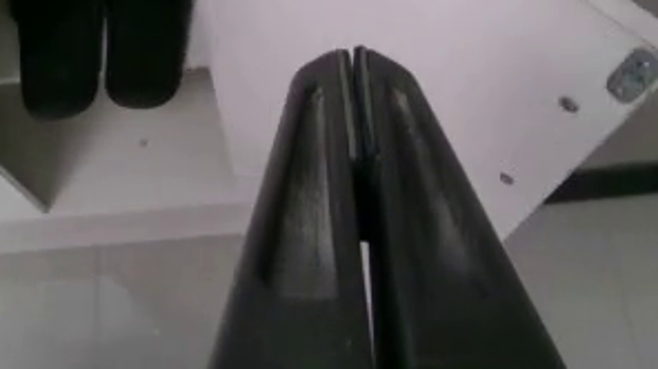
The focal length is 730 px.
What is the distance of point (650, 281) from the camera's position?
1.15 metres

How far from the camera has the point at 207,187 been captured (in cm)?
99.4

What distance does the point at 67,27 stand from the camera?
710mm

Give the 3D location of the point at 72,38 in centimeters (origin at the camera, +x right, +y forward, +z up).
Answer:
(-25.8, 70.7, 14.7)

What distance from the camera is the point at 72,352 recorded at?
3.532ft

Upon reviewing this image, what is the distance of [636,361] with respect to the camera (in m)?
1.12

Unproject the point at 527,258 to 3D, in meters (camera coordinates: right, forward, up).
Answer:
(0.307, 1.150, -0.112)

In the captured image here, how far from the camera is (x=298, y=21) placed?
0.44 meters

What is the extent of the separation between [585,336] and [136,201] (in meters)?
0.69

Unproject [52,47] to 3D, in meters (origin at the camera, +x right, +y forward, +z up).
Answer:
(-0.277, 0.705, 0.137)

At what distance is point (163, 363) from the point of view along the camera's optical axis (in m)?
1.08

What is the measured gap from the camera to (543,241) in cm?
116.3

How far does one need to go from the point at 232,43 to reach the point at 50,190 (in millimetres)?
525

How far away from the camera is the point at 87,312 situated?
1092mm
